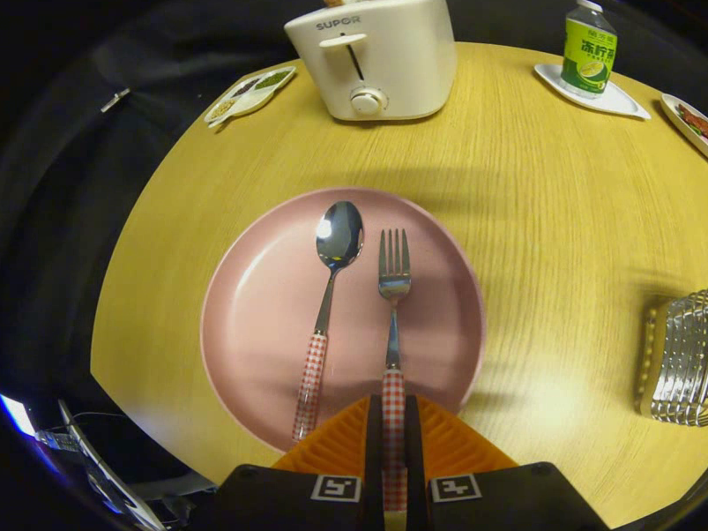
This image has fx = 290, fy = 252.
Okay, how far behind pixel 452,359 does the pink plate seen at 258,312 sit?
The pink plate seen at 258,312 is 2.2 in farther back.
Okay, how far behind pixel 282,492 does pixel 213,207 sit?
Pixel 213,207 is 9.6 in farther back.
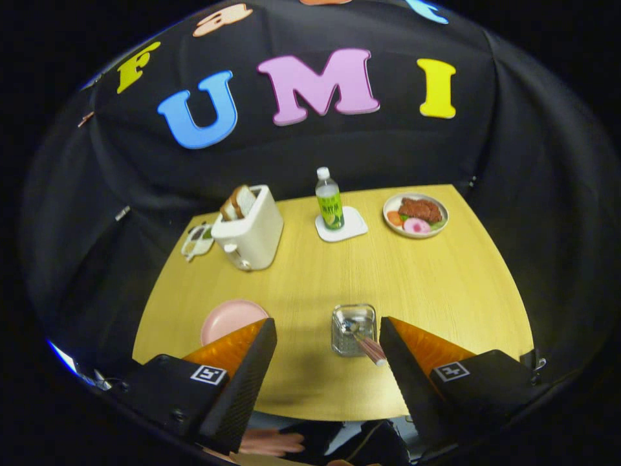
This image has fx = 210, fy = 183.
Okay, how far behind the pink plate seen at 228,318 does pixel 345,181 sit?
Pixel 345,181 is 12.2 in farther back.
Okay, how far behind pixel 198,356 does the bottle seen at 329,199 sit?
The bottle seen at 329,199 is 17.1 in farther back.
